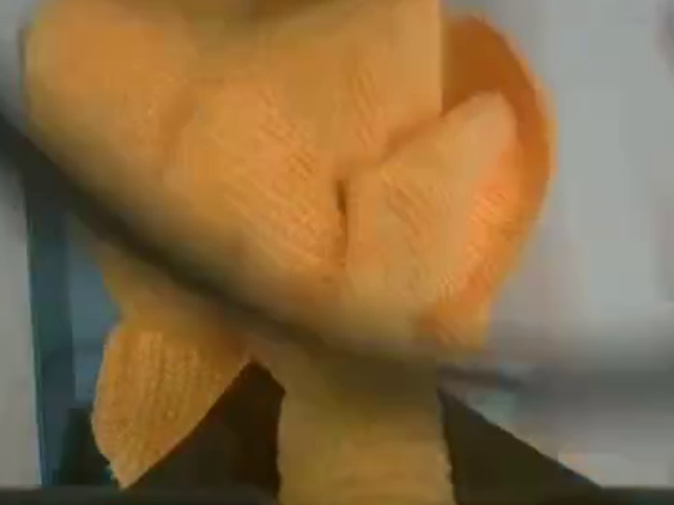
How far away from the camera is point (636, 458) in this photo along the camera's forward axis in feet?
0.59

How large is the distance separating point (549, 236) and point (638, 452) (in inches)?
2.54

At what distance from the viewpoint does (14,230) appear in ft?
0.56

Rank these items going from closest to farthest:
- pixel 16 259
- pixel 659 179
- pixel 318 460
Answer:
pixel 318 460 → pixel 16 259 → pixel 659 179

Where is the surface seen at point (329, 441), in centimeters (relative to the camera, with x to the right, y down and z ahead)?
(-0.1, 2.1, 7.0)

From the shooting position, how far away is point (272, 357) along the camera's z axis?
0.10m

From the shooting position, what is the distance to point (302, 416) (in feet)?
0.24

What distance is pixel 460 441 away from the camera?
69 millimetres

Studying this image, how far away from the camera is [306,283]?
0.349ft

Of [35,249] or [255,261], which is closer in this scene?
[255,261]

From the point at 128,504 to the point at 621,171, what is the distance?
0.20 metres

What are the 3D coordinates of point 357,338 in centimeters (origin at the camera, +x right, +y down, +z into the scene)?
(0.3, 1.4, 10.5)

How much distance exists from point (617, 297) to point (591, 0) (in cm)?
9.7

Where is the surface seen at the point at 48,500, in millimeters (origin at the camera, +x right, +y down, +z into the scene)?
(-16, 14, 33)

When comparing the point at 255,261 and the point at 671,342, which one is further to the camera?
the point at 671,342

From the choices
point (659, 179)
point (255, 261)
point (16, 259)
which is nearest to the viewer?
point (255, 261)

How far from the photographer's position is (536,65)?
20.3 cm

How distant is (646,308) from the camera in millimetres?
191

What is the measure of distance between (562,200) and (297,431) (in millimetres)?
147

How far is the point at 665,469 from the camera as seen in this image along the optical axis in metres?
0.18

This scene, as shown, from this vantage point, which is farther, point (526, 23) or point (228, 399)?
point (526, 23)

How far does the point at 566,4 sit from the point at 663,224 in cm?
7.6
